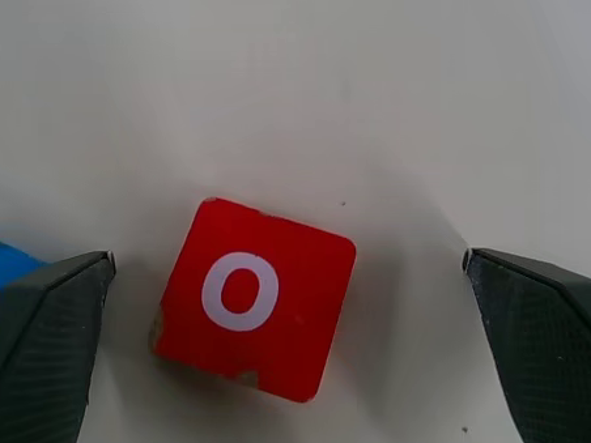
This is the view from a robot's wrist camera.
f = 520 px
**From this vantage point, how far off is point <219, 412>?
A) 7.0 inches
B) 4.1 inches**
B) 4.1 inches

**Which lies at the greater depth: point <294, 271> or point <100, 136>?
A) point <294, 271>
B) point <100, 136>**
B) point <100, 136>

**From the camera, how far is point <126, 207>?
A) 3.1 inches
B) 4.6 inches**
B) 4.6 inches

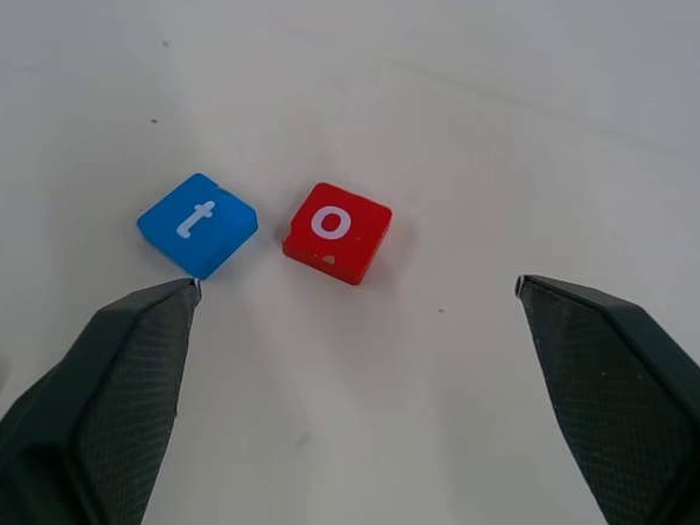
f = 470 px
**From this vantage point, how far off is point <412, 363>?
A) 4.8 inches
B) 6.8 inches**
B) 6.8 inches

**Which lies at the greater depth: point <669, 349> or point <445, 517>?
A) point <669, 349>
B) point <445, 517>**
B) point <445, 517>

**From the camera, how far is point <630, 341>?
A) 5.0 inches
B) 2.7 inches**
B) 2.7 inches

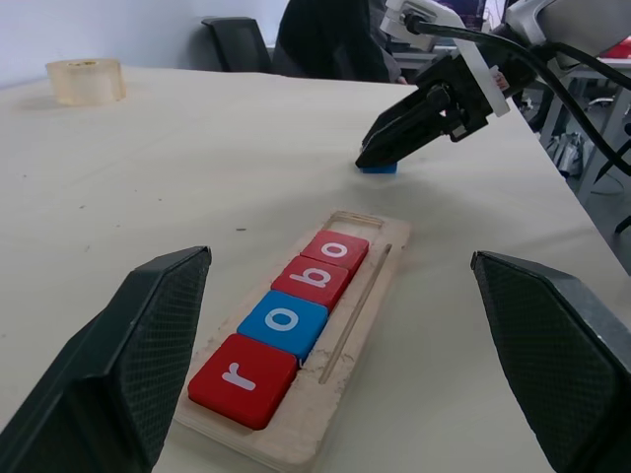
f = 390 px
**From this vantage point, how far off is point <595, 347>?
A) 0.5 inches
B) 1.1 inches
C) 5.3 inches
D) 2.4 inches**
D) 2.4 inches

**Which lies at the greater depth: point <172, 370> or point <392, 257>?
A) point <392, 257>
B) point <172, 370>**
A) point <392, 257>

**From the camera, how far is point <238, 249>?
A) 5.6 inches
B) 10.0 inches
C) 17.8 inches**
B) 10.0 inches

